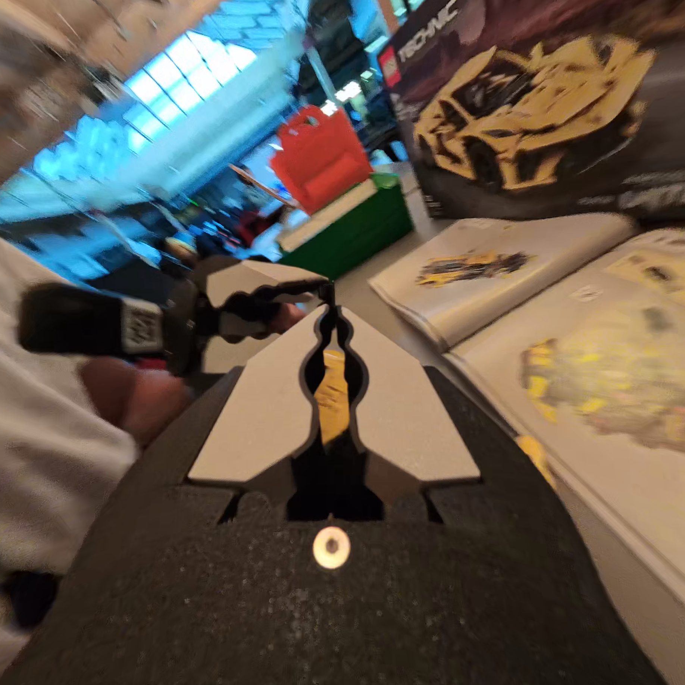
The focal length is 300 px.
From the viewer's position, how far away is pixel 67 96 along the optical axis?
3.633 metres

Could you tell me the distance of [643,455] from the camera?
0.164 metres

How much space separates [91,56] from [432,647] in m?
5.829

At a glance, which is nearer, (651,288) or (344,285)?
(651,288)

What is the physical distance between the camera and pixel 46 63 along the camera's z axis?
349.4 cm

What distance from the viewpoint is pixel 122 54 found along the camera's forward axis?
3.651 meters

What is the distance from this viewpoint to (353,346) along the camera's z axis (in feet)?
0.344

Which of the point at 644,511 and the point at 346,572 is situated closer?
the point at 346,572

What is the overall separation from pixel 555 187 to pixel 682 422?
0.905 feet

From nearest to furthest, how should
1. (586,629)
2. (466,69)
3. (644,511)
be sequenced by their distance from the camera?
(586,629) → (644,511) → (466,69)

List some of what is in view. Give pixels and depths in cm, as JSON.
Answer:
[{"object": "open instruction booklet", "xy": [560, 331], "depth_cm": 23.2}]

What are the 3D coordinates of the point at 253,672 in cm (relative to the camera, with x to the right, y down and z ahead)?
(-1.1, 4.2, 3.8)

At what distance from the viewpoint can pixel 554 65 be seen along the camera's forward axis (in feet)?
0.881

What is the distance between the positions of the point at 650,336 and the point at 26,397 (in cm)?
45.6

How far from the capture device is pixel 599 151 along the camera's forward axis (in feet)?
0.915

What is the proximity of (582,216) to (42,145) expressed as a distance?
5.940m

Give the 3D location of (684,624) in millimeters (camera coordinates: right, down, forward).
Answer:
(134, 111, 122)

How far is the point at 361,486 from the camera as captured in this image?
0.226 meters
